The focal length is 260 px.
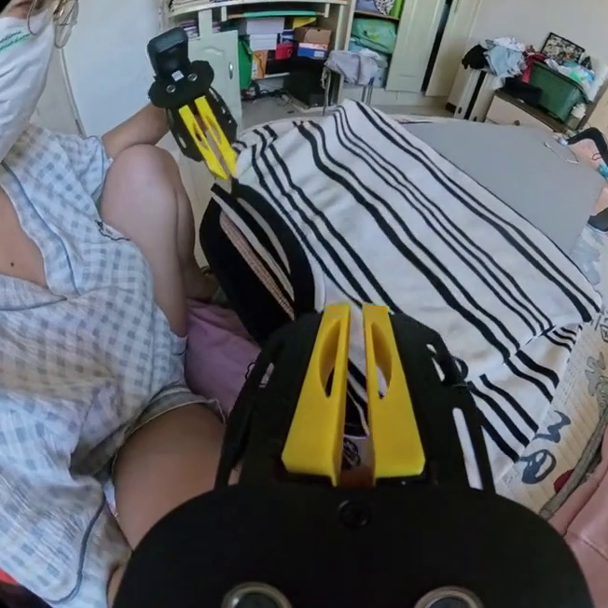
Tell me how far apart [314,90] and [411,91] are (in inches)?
42.21

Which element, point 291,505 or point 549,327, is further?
point 549,327

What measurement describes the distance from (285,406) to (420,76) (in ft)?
10.102

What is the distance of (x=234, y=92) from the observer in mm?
1683

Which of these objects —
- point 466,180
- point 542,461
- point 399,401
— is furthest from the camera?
point 466,180

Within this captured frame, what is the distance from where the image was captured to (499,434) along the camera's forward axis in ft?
0.600

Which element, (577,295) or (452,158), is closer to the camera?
(577,295)

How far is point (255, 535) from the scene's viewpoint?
4.1 cm

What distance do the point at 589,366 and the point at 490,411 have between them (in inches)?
7.82

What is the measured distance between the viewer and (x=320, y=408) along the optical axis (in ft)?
0.237

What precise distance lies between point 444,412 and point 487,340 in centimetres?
22.2

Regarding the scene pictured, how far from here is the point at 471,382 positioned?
0.212 metres

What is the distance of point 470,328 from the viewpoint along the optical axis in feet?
0.774

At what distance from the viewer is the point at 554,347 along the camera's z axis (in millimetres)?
213

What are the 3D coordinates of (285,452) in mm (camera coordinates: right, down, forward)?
(-6, 38, 62)

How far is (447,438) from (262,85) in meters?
2.948

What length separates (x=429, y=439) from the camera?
0.058m

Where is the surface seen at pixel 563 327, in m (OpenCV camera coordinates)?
(0.322, 0.029, 0.223)

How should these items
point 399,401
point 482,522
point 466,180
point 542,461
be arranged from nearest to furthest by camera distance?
point 482,522 → point 399,401 → point 542,461 → point 466,180

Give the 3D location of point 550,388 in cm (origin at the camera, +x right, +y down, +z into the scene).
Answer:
(25.6, 9.1, 18.8)

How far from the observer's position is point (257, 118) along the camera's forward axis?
6.094 feet
